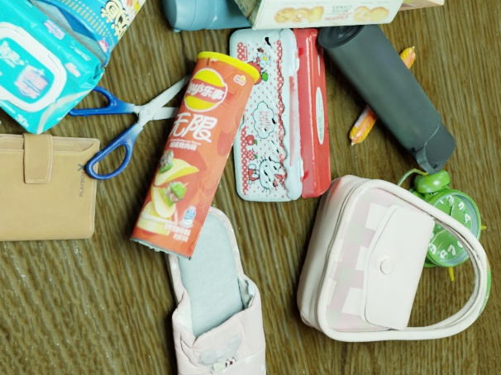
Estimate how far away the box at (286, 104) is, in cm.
89.9
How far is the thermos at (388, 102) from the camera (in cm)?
92.2
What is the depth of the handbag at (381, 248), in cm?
92.7
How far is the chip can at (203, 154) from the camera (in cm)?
81.0
